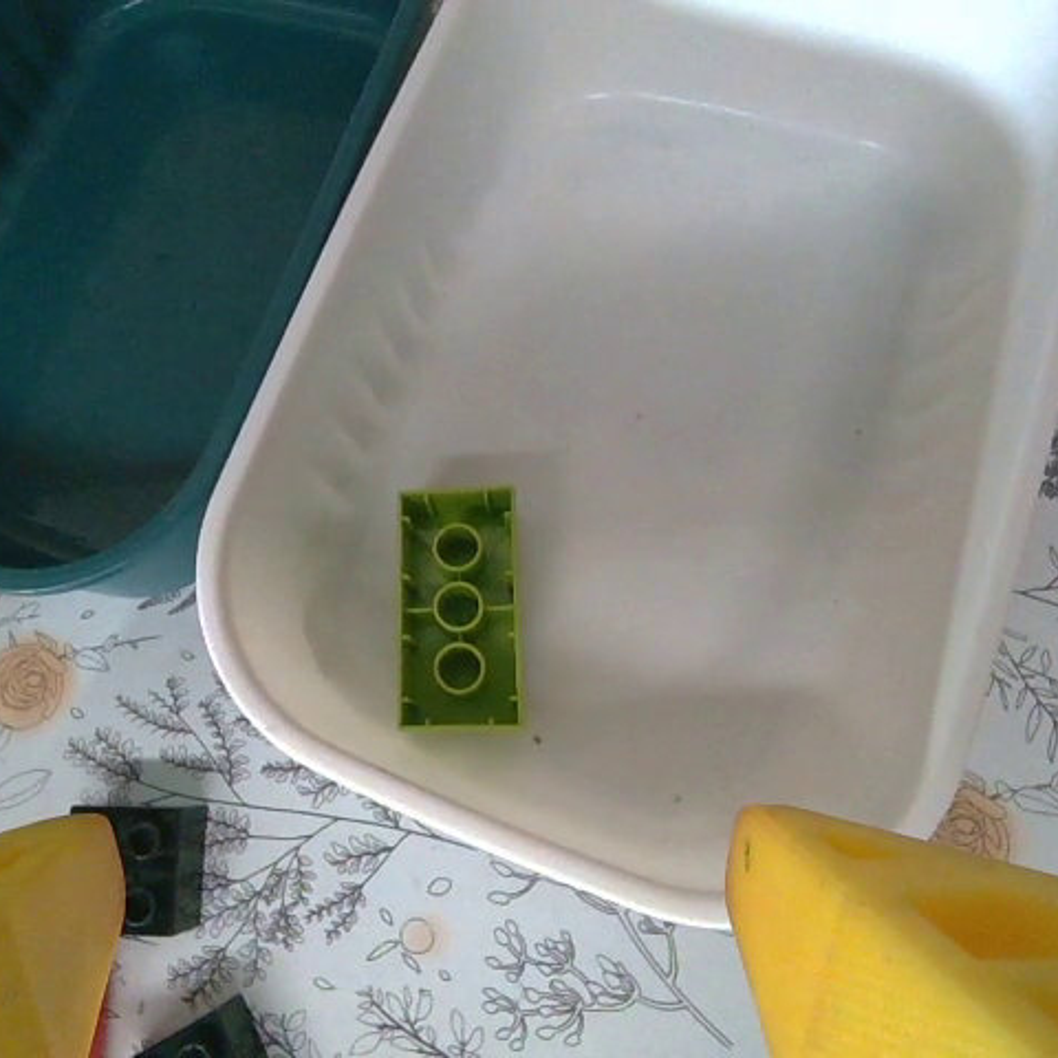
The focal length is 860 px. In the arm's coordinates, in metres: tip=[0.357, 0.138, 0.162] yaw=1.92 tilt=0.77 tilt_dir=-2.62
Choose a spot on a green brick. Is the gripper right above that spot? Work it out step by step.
Green brick: pixel (461, 607)
Where the gripper would land: (489, 837)
Error right in the picture ≈ -0.008 m
Error up in the picture ≈ 0.057 m
Picture right, in the arm's axes = (cos(yaw), sin(yaw)) = (cos(1.92), sin(1.92)) = (-0.342, 0.940)
Picture up, in the arm's axes = (-sin(yaw), cos(yaw)) = (-0.940, -0.342)
Move = error right · picture right + error up · picture up = -0.008 · (-0.342, 0.940) + 0.057 · (-0.940, -0.342) = (-0.051, -0.027) m
Goal = tip + move = (0.357, 0.138) + (-0.051, -0.027) = (0.306, 0.111) m
Distance to move = √((-0.051)² + (-0.027)²) = 0.058 m
Lined up (within 0.02 m)? 0.058 ≥ 0.02, so no
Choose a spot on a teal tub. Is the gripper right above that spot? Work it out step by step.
Teal tub: pixel (36, 289)
Where the gripper would land: (489, 837)
Error right in the picture ≈ -0.154 m
Error up in the picture ≈ 0.179 m
Picture right, in the arm's axes = (cos(yaw), sin(yaw)) = (cos(1.92), sin(1.92)) = (-0.342, 0.940)
Picture up, in the arm's axes = (-sin(yaw), cos(yaw)) = (-0.940, -0.342)
Move = error right · picture right + error up · picture up = -0.154 · (-0.342, 0.940) + 0.179 · (-0.940, -0.342) = (-0.116, -0.206) m
Goal = tip + move = (0.357, 0.138) + (-0.116, -0.206) = (0.241, -0.068) m
Distance to move = √((-0.116)² + (-0.206)²) = 0.236 m
Lined up (within 0.02 m)? 0.236 ≥ 0.02, so no
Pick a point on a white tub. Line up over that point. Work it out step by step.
White tub: pixel (937, 329)
Where the gripper would land: (489, 837)
Error right in the picture ≈ 0.129 m
Error up in the picture ≈ 0.132 m
Picture right, in the arm's axes = (cos(yaw), sin(yaw)) = (cos(1.92), sin(1.92)) = (-0.342, 0.940)
Picture up, in the arm's axes = (-sin(yaw), cos(yaw)) = (-0.940, -0.342)
Move = error right · picture right + error up · picture up = 0.129 · (-0.342, 0.940) + 0.132 · (-0.940, -0.342) = (-0.168, 0.076) m
Goal = tip + move = (0.357, 0.138) + (-0.168, 0.076) = (0.189, 0.214) m
Distance to move = √((-0.168)² + 0.076²) = 0.184 m
Lined up already (within 0.02 m)? 0.184 ≥ 0.02, so no
